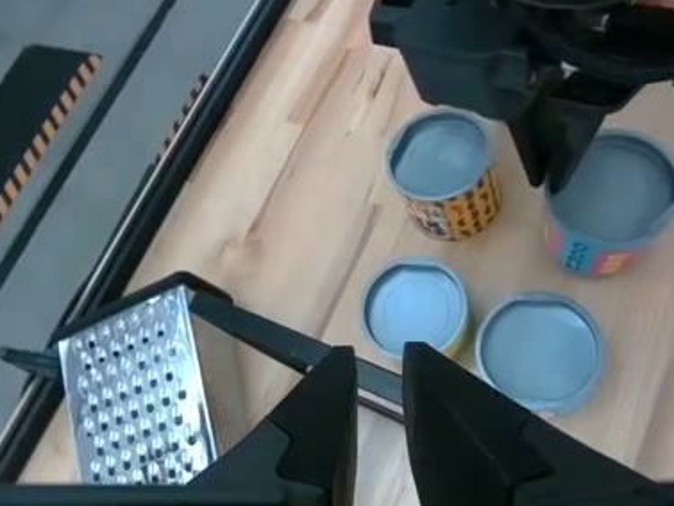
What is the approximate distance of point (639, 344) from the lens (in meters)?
0.324

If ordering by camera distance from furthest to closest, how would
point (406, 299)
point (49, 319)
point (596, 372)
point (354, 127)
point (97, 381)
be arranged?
1. point (49, 319)
2. point (354, 127)
3. point (97, 381)
4. point (406, 299)
5. point (596, 372)

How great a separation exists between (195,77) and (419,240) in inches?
68.97

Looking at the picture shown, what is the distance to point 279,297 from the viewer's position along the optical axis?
47.0 centimetres

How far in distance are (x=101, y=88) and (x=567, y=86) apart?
7.165 feet

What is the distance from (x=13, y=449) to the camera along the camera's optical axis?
0.485 meters

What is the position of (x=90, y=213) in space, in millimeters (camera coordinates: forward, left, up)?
(1879, 810, 129)

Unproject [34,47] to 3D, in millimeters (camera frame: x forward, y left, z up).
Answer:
(2412, 1273, 865)

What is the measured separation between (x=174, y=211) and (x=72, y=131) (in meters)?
1.788

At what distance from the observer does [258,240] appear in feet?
1.642

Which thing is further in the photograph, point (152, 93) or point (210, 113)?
point (152, 93)

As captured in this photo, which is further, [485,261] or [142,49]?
[142,49]

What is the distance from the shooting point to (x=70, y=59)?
2270mm

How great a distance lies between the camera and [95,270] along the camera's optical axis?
534 millimetres

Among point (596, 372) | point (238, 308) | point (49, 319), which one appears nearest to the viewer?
point (238, 308)

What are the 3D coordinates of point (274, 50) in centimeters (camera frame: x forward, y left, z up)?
(59.2, 6.4, 20.5)

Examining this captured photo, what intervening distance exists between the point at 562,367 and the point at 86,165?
197.6 cm

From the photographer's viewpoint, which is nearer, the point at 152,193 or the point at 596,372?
the point at 596,372

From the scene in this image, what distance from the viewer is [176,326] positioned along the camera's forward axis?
0.407 meters

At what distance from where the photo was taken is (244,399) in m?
0.438

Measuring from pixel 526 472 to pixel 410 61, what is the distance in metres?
0.192

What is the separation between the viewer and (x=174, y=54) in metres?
2.061

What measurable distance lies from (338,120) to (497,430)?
47.6cm
